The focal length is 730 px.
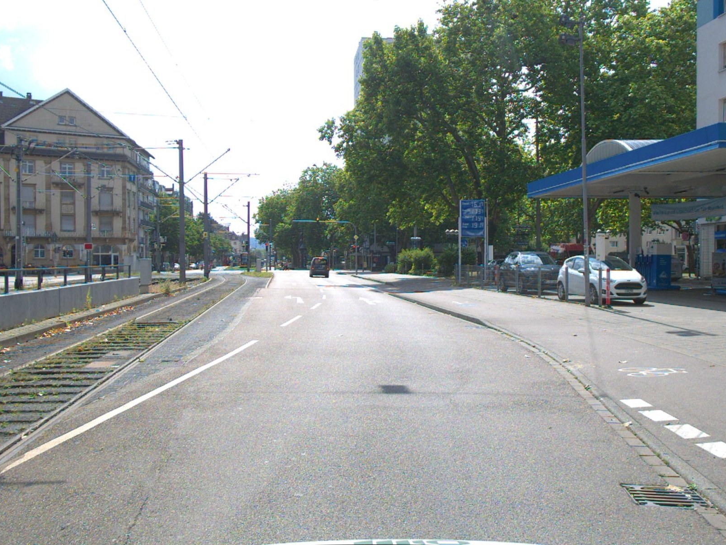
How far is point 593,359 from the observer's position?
11535mm

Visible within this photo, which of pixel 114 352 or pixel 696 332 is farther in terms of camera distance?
pixel 696 332

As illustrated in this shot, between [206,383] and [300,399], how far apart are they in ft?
4.94

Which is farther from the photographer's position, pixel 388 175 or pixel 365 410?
pixel 388 175

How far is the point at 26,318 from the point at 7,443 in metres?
9.79

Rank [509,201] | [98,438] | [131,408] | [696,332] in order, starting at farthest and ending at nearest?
[509,201], [696,332], [131,408], [98,438]

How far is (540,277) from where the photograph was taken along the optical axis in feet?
84.4

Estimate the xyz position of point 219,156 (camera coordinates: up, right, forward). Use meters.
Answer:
(5.96, -7.68, 39.43)

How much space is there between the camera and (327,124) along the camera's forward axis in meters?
54.2

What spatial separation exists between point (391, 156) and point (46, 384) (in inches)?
1839

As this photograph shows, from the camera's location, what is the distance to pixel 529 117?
51.9m

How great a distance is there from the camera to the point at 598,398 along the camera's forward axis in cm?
862

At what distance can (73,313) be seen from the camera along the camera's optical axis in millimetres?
18547

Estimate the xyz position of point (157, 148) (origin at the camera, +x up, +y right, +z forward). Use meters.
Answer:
(6.31, -10.95, 39.21)

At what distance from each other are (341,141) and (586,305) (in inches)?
1381

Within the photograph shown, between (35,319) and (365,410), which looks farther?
(35,319)

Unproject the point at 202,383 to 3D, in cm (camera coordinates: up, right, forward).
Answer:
(-134, -203, 931)

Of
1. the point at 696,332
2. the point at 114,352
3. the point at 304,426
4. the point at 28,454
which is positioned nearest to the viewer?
the point at 28,454

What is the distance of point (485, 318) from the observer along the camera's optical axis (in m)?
18.9

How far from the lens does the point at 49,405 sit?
25.7ft

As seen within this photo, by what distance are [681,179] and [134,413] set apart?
28.5 m

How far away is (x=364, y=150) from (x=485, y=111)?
9459mm

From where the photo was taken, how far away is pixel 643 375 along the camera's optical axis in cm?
986
